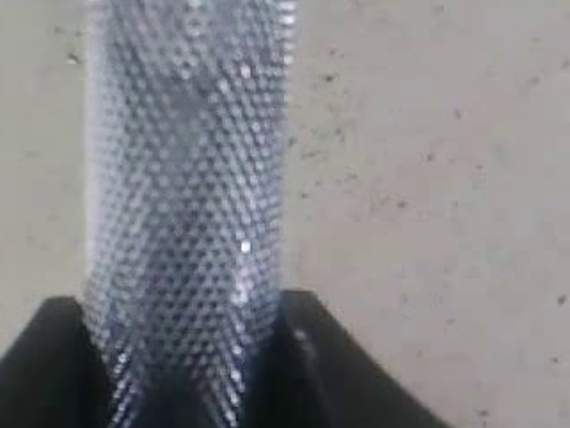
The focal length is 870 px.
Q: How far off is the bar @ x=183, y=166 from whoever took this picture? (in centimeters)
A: 10.3 centimeters
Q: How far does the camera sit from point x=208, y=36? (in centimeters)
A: 10.2 centimeters
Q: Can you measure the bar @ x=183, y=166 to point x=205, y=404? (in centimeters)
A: 2.9 centimeters
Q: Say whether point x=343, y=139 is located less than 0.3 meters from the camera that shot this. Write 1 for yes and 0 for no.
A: 1
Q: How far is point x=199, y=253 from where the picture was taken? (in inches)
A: 4.1 inches
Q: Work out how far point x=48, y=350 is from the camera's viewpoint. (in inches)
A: 4.1 inches
